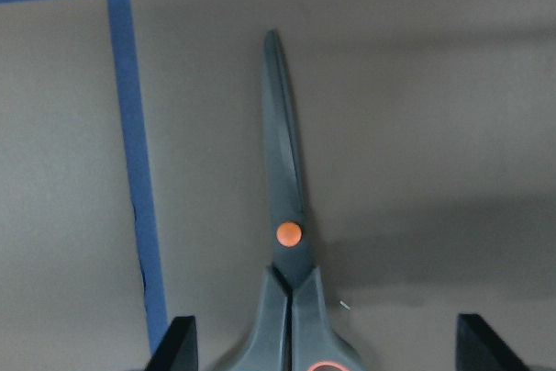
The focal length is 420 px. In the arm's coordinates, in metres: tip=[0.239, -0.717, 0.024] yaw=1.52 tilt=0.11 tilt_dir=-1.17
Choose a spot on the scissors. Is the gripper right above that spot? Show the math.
Scissors: pixel (293, 341)
Going straight down, the gripper lands at: (324, 304)
Offset right in the picture ~ -0.013 m
Offset up in the picture ~ -0.016 m
Picture right, in the arm's axes = (cos(yaw), sin(yaw)) = (cos(1.52), sin(1.52)) = (0.051, 0.999)
Picture up, in the arm's axes = (-sin(yaw), cos(yaw)) = (-0.999, 0.051)
Move = offset right * picture right + offset up * picture up = -0.013 * (0.051, 0.999) + (-0.016) * (-0.999, 0.051) = (0.015, -0.014) m
Target = tip + move = (0.239, -0.717) + (0.015, -0.014) = (0.254, -0.731) m
Distance to move = sqrt(0.015**2 + (-0.014)**2) = 0.021 m
Lined up (within 0.02 m)? 0.021 >= 0.02, so no
